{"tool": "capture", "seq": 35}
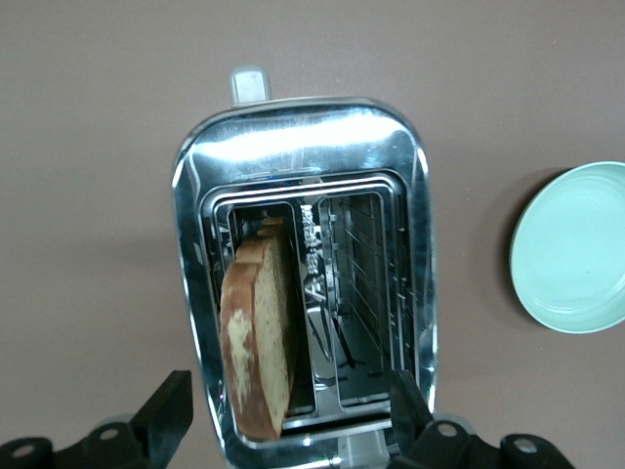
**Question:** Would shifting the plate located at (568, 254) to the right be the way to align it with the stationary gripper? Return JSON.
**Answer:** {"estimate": false}

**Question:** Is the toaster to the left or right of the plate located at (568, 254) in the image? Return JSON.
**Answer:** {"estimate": "left"}

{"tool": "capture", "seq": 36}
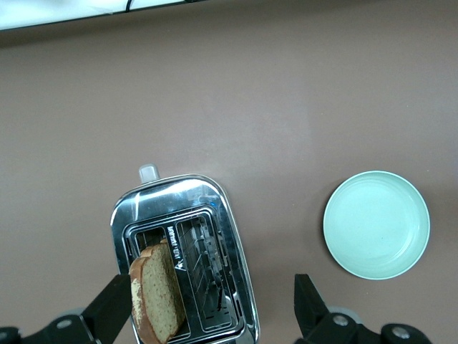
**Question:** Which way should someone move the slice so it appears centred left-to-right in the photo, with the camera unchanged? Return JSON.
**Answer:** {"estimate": "right"}

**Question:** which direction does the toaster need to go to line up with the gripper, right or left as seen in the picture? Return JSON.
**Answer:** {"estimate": "right"}

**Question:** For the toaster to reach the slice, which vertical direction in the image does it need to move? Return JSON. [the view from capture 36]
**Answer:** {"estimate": "down"}

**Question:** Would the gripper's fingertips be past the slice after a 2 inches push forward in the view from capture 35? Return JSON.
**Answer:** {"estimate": true}

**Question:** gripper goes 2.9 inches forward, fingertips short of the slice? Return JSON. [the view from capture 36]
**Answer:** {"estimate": true}

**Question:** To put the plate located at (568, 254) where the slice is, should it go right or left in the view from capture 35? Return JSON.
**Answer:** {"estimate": "left"}

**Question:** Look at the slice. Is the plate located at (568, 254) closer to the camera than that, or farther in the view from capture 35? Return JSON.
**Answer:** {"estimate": "farther"}

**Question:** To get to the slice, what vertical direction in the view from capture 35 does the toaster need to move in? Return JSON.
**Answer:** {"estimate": "down"}

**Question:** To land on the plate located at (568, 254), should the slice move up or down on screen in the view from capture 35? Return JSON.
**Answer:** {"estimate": "up"}

